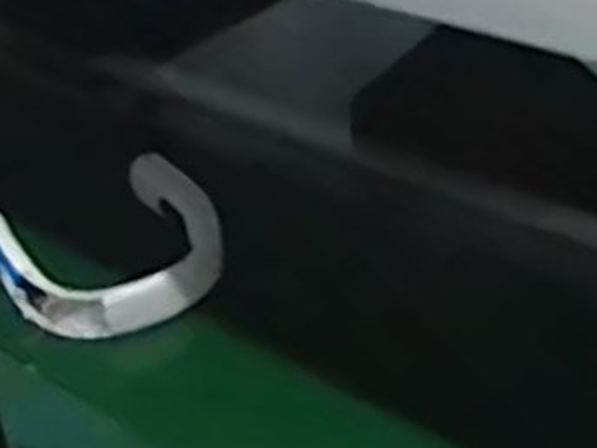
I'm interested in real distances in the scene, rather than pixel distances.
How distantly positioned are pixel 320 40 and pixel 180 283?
67.5 cm

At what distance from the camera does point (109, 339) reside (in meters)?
1.06

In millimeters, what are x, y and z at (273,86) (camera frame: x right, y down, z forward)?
(-34, -184, 1672)

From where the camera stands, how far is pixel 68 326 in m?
1.05

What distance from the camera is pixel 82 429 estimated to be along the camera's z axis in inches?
38.74

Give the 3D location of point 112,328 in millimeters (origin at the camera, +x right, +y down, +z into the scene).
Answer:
(-157, 88, 1060)

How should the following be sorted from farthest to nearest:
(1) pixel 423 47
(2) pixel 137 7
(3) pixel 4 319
(2) pixel 137 7 → (1) pixel 423 47 → (3) pixel 4 319

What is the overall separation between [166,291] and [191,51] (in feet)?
2.15

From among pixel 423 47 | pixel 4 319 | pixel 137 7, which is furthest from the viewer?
pixel 137 7

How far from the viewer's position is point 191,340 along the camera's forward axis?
108.4 centimetres

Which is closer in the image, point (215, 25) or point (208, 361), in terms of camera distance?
point (208, 361)

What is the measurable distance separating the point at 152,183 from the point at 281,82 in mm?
535

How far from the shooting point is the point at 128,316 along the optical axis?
105.7cm

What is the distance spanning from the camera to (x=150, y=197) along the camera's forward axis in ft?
3.89

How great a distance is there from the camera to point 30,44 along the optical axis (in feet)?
5.43

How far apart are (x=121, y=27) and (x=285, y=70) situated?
0.23 meters

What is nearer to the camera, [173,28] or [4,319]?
[4,319]

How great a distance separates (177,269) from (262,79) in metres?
0.66

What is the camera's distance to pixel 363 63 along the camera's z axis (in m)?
1.65

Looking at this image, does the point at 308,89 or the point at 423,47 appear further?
the point at 308,89

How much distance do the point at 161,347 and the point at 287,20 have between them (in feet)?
2.35

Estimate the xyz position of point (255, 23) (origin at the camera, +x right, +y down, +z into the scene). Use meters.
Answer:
(-0.057, -0.268, 1.676)

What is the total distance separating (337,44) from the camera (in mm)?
1648
